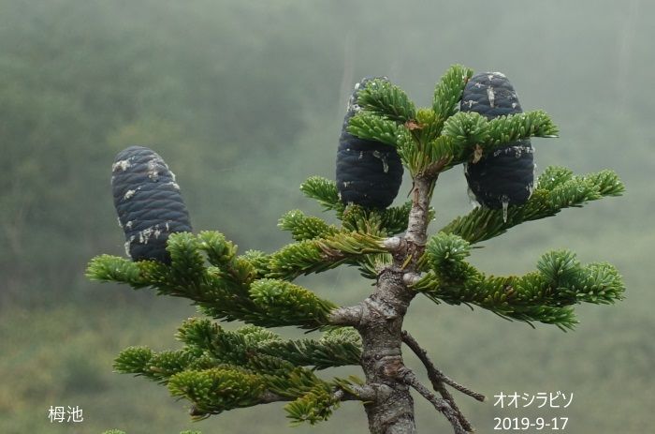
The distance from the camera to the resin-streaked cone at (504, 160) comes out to 73.7 cm.
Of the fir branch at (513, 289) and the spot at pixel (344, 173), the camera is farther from the spot at pixel (344, 173).
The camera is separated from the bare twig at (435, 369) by 76.4 cm.
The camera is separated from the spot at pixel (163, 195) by 71.9 cm.
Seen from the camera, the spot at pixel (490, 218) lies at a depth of 76.9 cm.
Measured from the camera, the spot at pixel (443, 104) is 74.4 cm away.
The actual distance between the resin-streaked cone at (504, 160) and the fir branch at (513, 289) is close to 9.3 cm.
